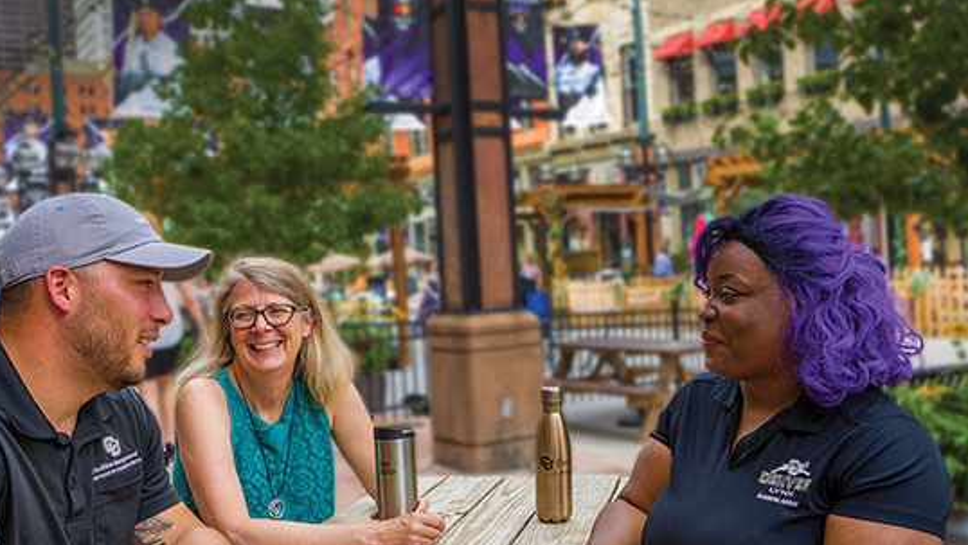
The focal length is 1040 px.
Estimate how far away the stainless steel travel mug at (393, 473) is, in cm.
272.5
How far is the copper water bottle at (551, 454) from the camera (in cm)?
278.9
